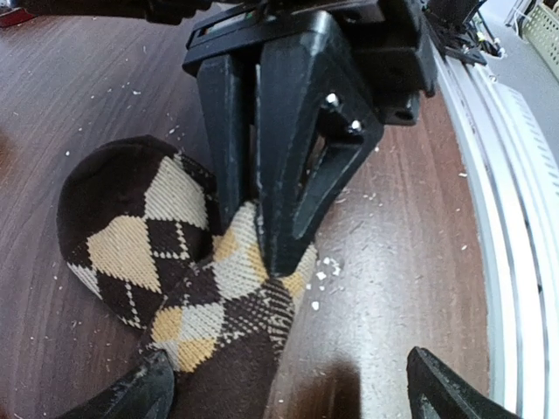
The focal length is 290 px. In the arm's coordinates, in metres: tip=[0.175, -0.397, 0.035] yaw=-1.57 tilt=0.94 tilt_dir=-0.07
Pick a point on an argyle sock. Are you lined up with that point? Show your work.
Argyle sock: pixel (141, 240)
Spot straight below the gripper: (285, 367)
Error right in the picture ≈ -0.065 m
Error up in the picture ≈ 0.049 m
Picture right, in the arm's axes = (cos(yaw), sin(yaw)) = (cos(-1.57), sin(-1.57)) = (0.001, -1.000)
Picture up, in the arm's axes = (-sin(yaw), cos(yaw)) = (1.000, 0.001)
Move = error right × picture right + error up × picture up = -0.065 × (0.001, -1.000) + 0.049 × (1.000, 0.001) = (0.049, 0.065) m
Target = tip + move = (0.175, -0.397) + (0.049, 0.065) = (0.224, -0.332) m
Distance to move = √(0.049² + 0.065²) = 0.081 m
Lined up (within 0.02 m)? 0.081 ≥ 0.02, so no
